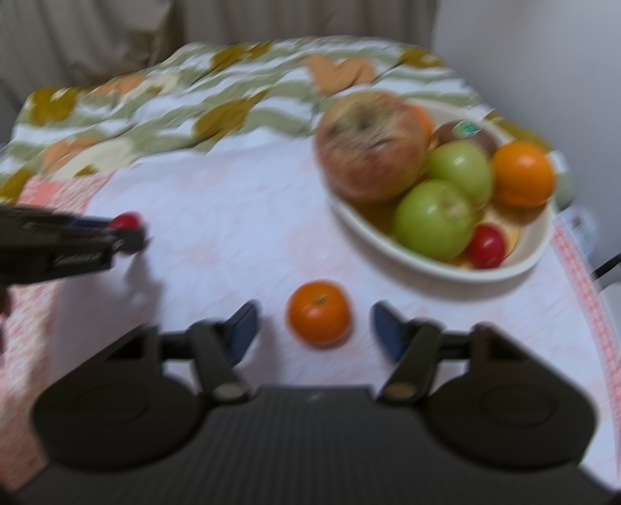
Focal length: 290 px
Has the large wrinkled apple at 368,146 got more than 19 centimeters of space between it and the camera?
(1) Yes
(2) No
(2)
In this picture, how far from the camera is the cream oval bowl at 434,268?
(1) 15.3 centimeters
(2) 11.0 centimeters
(1)
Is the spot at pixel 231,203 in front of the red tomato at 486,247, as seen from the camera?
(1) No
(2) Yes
(1)
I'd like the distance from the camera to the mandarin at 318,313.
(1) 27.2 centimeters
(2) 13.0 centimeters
(2)
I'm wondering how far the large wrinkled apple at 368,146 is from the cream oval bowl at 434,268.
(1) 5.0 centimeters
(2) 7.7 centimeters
(2)
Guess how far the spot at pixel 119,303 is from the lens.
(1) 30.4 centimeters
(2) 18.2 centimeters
(2)
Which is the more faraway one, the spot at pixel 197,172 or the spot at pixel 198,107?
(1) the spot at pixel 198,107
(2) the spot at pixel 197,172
(1)
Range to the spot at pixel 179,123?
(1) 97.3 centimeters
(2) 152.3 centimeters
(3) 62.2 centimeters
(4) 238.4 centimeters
(3)
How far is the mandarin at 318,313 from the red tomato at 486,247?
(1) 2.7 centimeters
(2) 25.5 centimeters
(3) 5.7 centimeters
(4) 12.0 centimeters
(4)
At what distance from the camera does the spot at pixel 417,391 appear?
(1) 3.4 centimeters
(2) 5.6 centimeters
(2)
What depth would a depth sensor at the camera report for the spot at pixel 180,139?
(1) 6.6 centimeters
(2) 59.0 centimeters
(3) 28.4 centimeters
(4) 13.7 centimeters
(2)
